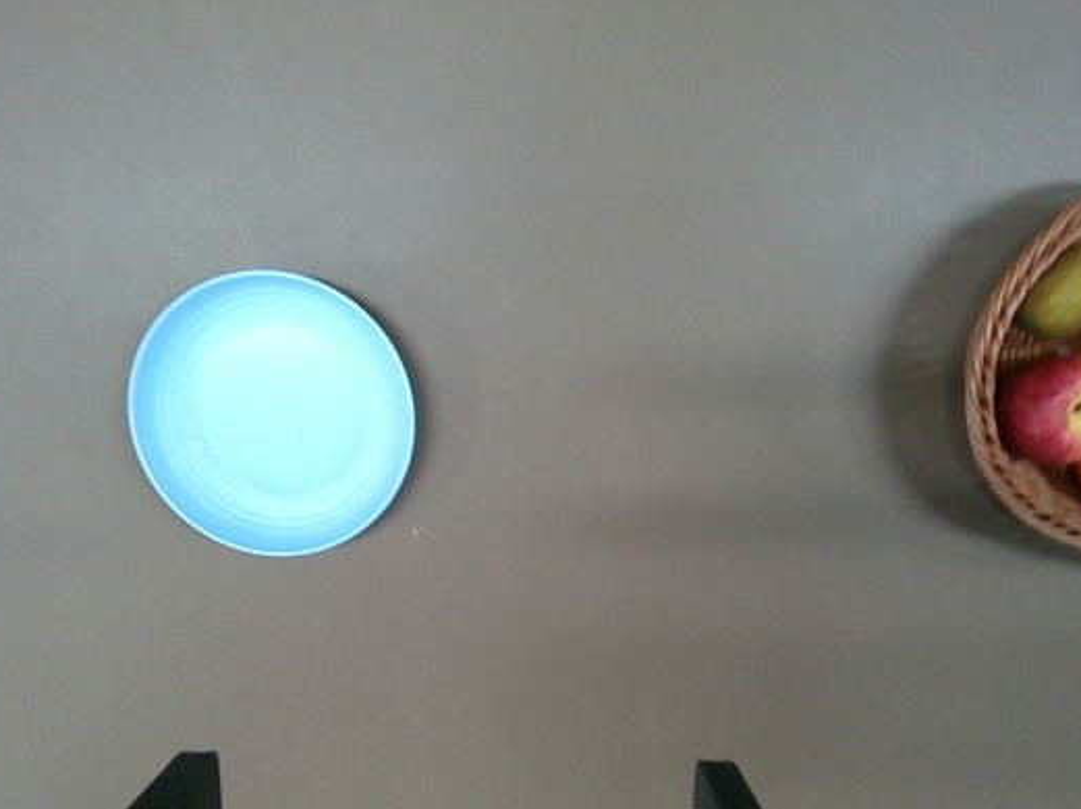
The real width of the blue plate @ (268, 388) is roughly 0.198 m.
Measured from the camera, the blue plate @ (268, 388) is 0.571 m away.
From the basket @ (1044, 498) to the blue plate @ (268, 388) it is 0.540 m.
